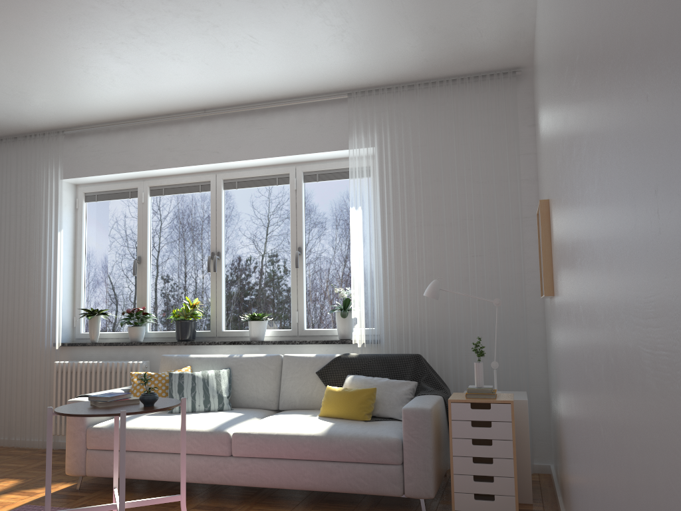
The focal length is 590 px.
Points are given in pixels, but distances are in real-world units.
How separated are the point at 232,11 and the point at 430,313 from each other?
95.2 inches

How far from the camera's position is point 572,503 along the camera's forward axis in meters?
2.56

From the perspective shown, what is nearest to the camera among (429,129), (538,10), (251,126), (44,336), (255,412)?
(538,10)

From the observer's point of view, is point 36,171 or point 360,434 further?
point 36,171

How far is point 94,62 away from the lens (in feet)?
13.5

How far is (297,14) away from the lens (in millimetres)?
3508

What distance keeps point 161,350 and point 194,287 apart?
626 millimetres

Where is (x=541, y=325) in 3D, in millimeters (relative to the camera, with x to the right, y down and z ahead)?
(1431, 426, 4195)

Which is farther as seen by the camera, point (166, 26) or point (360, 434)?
point (166, 26)

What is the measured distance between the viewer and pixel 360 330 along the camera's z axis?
14.7 ft

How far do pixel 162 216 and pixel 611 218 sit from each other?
4.78 metres

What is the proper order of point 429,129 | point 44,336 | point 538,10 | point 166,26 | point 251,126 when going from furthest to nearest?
point 44,336
point 251,126
point 429,129
point 166,26
point 538,10

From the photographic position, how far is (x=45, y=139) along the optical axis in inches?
215

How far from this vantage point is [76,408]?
9.73ft

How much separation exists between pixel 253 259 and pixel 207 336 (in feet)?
2.57

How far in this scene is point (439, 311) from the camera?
14.2ft

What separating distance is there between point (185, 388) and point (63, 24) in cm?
248

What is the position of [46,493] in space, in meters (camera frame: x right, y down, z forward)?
(-1.44, 1.12, 2.90)

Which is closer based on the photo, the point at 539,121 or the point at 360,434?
the point at 360,434

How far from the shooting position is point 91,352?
5249mm

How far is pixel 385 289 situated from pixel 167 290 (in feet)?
6.96

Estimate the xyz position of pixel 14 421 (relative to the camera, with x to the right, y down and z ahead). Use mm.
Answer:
(-2964, 1414, 5359)

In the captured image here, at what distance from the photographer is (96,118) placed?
17.1 ft
